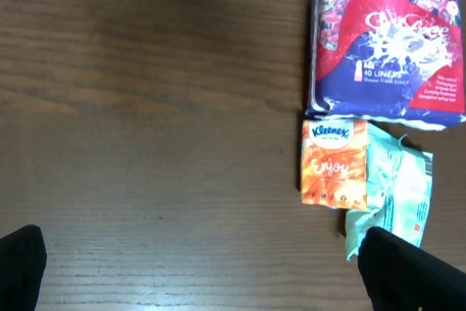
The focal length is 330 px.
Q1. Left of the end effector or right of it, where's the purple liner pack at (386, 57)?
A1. right

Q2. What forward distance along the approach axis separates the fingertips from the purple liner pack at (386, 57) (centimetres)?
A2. approx. 19.2 cm

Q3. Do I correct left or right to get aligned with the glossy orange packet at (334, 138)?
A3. right

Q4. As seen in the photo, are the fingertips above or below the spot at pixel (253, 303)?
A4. above

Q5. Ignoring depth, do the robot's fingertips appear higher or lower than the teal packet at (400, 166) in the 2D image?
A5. lower

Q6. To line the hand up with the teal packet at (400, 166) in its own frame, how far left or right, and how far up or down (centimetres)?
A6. right 17.4 cm, then down 8.3 cm

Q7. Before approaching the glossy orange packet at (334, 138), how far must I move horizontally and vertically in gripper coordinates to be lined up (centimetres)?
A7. right 11.4 cm, then down 5.9 cm

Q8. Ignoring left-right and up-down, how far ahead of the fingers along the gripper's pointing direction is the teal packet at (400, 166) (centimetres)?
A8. approx. 17.2 cm

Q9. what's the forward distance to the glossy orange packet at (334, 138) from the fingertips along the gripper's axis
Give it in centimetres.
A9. approx. 17.8 cm

